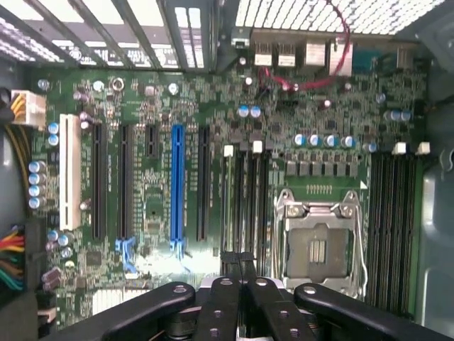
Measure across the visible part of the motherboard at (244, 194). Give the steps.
Actual size ≈ 26.9 cm
Opposite edges: (36, 198), (369, 193)
Apparent size = √((369 − 36)² + (198 − 193)²) = 333 px
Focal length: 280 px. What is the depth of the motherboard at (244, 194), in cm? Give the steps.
Distance from the camera = focal length × actual size / apparent size = 280 × 26.9 / 333 = 22.6 cm
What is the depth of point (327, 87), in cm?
22.8
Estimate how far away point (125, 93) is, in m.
0.220
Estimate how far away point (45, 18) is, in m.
0.143
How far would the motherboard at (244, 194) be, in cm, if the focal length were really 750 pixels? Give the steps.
Distance from the camera = focal length × actual size / apparent size = 750 × 26.9 / 333 = 60.6 cm
